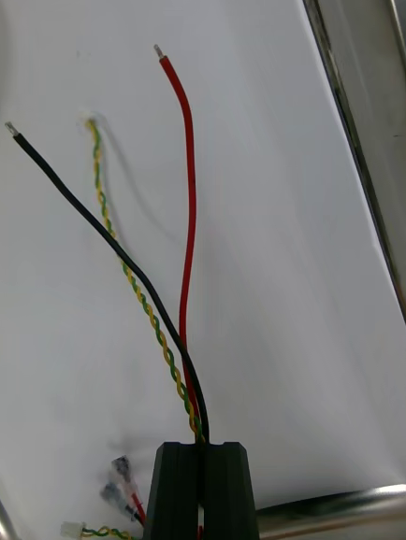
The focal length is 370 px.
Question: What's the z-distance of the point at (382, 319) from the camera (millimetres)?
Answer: 144

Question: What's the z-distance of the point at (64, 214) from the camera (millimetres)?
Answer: 147

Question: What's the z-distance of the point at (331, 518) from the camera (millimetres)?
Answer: 163

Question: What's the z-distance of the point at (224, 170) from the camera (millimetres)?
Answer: 136

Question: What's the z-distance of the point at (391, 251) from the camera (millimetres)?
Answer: 137

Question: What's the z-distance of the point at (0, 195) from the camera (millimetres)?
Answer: 148

